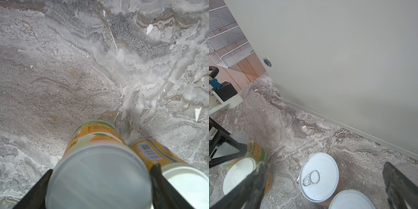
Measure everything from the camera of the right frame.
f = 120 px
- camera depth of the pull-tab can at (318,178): 21.3 cm
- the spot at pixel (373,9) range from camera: 11.7 cm
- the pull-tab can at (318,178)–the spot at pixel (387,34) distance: 23.0 cm
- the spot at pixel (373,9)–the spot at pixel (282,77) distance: 28.3 cm
